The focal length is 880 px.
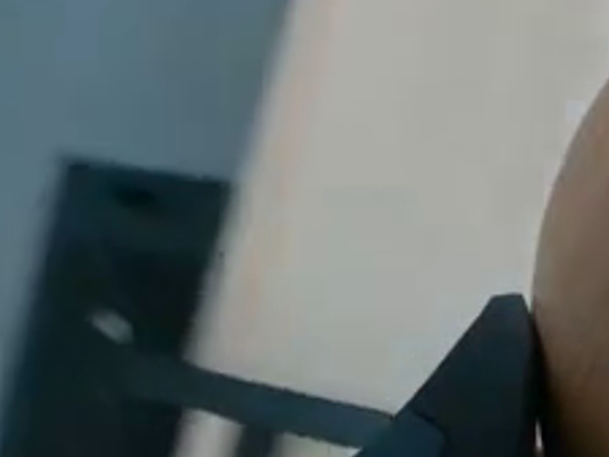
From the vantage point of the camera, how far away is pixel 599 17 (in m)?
0.264

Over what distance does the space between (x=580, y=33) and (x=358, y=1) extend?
75 millimetres

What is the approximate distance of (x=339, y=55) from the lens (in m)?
0.292

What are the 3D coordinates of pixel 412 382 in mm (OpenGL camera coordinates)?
(34, -47, -269)

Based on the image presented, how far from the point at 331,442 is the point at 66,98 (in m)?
1.294

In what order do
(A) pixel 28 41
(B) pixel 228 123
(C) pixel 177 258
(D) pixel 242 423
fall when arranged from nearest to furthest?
(D) pixel 242 423, (C) pixel 177 258, (B) pixel 228 123, (A) pixel 28 41

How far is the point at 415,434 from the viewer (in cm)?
7.1

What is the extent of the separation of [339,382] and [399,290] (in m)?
0.034

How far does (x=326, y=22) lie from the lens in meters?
0.296

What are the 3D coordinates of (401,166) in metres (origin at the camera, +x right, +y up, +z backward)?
(0.032, 0.020, -0.279)

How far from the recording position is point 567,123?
263 mm

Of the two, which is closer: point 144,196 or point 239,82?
point 144,196

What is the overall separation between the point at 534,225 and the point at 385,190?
49 mm

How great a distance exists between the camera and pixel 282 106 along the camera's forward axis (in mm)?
297

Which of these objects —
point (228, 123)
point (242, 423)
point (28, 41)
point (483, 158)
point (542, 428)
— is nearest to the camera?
point (542, 428)

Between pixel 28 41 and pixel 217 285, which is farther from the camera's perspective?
pixel 28 41

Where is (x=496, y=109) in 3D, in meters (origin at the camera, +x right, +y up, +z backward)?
(0.061, 0.038, -0.271)

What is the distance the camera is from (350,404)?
0.275 m

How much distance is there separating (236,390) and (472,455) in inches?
8.96

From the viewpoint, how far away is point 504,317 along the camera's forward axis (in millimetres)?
97

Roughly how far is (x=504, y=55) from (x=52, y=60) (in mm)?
1339

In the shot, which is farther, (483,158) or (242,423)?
(242,423)

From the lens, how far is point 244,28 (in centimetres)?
140.0
